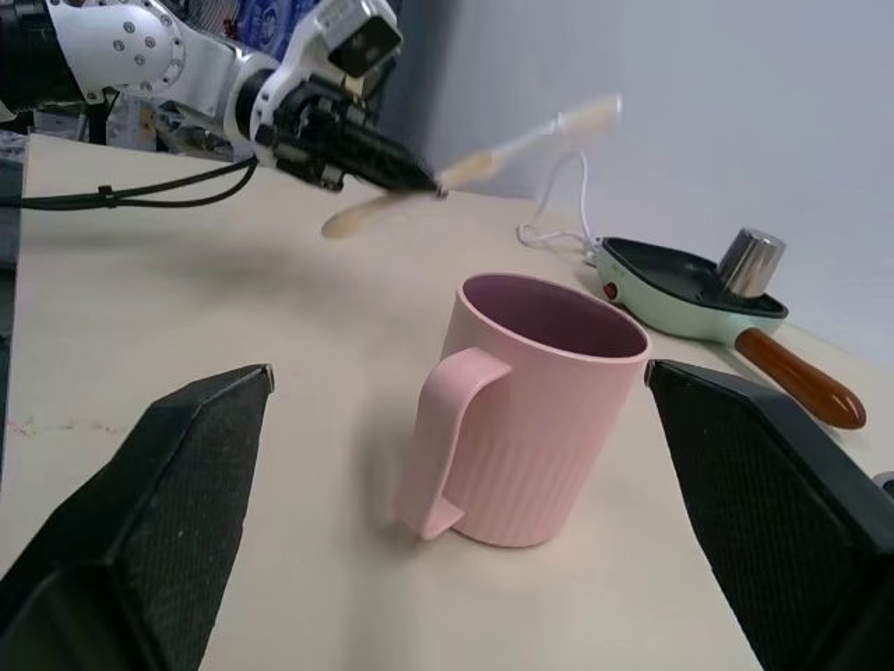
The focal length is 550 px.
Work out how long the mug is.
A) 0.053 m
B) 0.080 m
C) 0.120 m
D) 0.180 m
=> C) 0.120 m
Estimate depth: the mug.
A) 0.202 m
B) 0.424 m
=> A) 0.202 m
